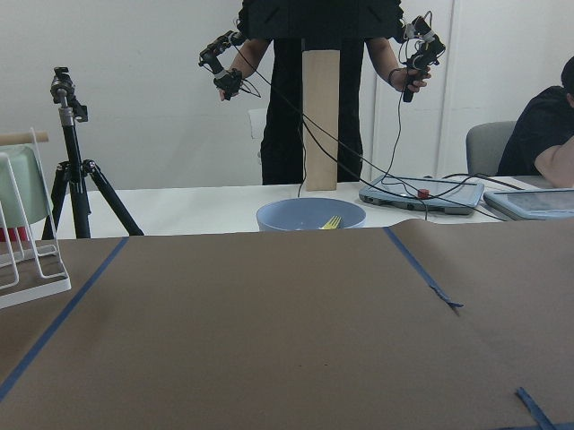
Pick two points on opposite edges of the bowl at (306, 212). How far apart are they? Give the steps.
True span ≈ 19.5 cm
Edges: (256, 216), (363, 211)
Span in pixels = √((363 − 256)² + (216 − 211)²) = 107 px
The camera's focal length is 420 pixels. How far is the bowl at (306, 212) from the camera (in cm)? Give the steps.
Depth = focal length × true span / span in pixels = 420 × 19.5 / 107 = 76.5 cm
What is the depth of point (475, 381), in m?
0.33
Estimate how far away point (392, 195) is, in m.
1.07
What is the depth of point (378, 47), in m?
1.57
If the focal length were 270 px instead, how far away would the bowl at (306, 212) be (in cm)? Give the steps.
Depth = focal length × true span / span in pixels = 270 × 19.5 / 107 = 49.2 cm
